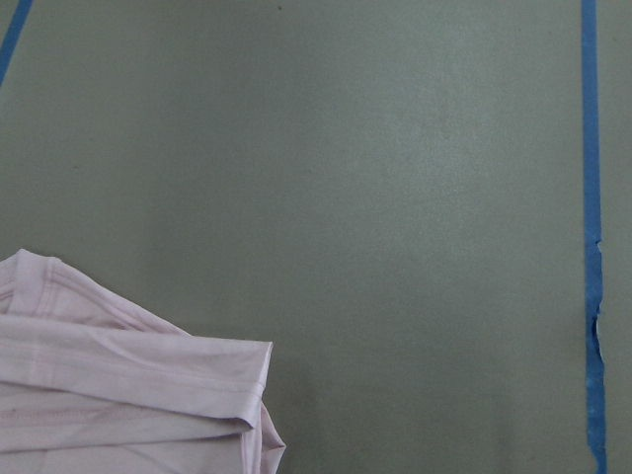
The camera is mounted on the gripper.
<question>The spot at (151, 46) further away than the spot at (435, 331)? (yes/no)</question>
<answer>Yes</answer>
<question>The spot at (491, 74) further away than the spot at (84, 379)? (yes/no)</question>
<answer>Yes</answer>
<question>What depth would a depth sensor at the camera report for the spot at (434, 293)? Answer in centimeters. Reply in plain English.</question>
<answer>The distance between the lens and the spot at (434, 293) is 26.8 cm.</answer>
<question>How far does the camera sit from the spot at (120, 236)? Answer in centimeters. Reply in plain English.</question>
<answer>The estimated depth of the spot at (120, 236) from the camera is 28.2 cm.</answer>
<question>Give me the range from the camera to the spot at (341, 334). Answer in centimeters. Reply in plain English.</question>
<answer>Relative to the camera, the spot at (341, 334) sits at a depth of 26.3 cm.</answer>
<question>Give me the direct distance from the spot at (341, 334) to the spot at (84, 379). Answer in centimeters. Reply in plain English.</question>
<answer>Measured point to point, the spot at (341, 334) and the spot at (84, 379) are 14.8 cm apart.</answer>
